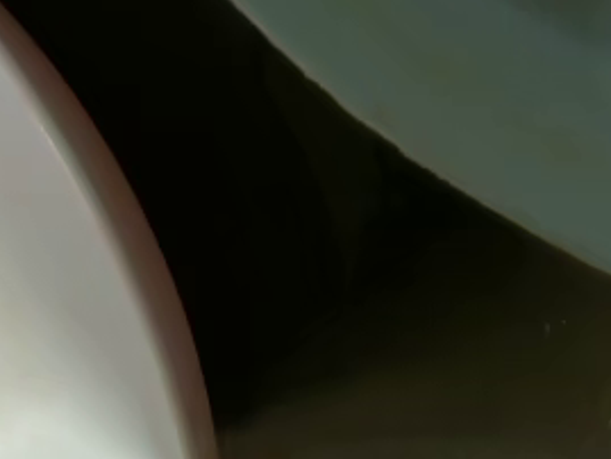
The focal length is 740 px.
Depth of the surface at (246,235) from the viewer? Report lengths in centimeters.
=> about 9.8 cm
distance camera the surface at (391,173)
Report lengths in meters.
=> about 0.089 m
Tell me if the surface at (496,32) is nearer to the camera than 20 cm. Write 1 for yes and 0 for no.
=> 1
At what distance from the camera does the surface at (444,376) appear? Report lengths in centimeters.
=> about 9.6 cm
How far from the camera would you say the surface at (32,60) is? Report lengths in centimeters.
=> about 9.6 cm
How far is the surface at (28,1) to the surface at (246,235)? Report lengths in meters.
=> about 0.043 m
